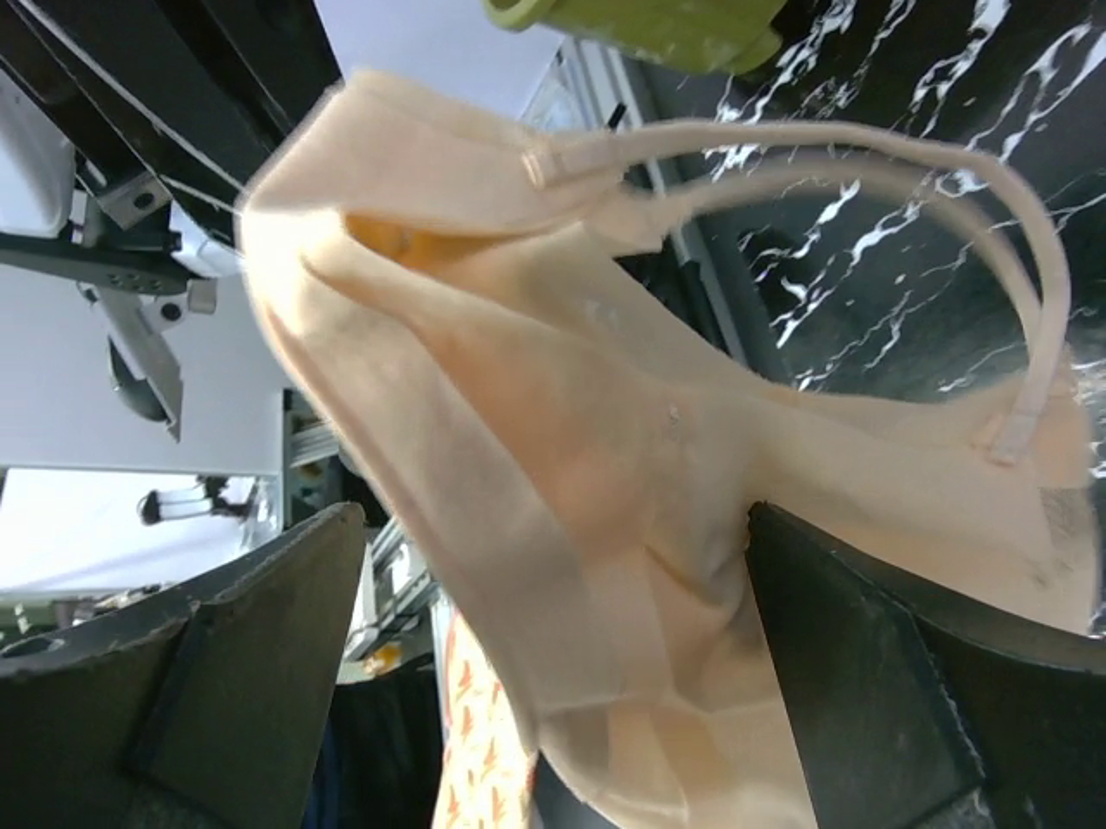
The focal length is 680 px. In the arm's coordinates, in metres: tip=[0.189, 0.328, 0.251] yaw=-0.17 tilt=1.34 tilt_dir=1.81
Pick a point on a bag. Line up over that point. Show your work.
Bag: at (432, 280)
Where the gripper would land: (1069, 539)
Offset right in the image ≈ 0.048 m (measured parallel to the ground, though from here the point appears left of the landing spot)
Offset up in the image ≈ 0.024 m
Image right, in the arm's axes = (cos(yaw), sin(yaw)) = (cos(-0.17), sin(-0.17)) = (0.986, -0.169)
Image up, in the arm's axes = (-sin(yaw), cos(yaw)) = (0.169, 0.986)
Move = offset right * image right + offset up * image up = 0.048 * (0.986, -0.169) + 0.024 * (0.169, 0.986) = (0.051, 0.016) m
New position = tip + move = (0.189, 0.328) + (0.051, 0.016) = (0.240, 0.344) m
Length of the move = sqrt(0.051^2 + 0.016^2) = 0.053 m
Lined up before moving (within 0.02 m)? 0.053 >= 0.02, so no
